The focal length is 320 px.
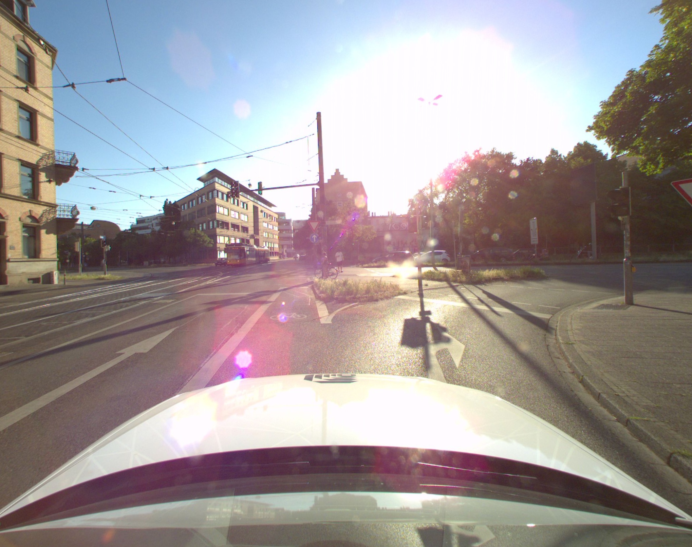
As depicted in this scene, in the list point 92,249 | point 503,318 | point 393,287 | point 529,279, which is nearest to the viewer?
point 503,318

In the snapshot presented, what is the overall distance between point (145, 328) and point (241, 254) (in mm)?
40184

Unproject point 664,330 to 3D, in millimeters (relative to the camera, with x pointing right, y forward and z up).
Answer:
(5134, 5579, -894)

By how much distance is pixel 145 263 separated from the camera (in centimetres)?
7136

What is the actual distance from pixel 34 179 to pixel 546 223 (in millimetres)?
47895

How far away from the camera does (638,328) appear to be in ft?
19.0

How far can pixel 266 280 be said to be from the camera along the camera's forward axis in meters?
18.3

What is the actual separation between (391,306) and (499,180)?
51730mm

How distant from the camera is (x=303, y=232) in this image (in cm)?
5398

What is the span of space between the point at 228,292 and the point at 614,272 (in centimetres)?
2009

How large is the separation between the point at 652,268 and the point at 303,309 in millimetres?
22495

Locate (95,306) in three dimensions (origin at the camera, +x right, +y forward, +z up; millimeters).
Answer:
(-7751, 9371, -992)

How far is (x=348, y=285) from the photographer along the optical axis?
11162mm

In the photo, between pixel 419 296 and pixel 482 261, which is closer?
pixel 419 296

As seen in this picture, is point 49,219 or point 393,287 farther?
point 49,219

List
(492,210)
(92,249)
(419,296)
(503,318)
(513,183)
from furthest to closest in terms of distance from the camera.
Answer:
(92,249) → (492,210) → (513,183) → (419,296) → (503,318)

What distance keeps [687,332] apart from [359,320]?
17.4ft

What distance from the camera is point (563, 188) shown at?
132 ft

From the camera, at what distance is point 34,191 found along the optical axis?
17.8 m

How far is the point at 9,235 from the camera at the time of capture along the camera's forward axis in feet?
53.0

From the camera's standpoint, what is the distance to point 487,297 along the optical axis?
10.5 meters

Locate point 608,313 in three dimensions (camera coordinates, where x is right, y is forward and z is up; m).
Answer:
(5.54, 7.18, -0.81)
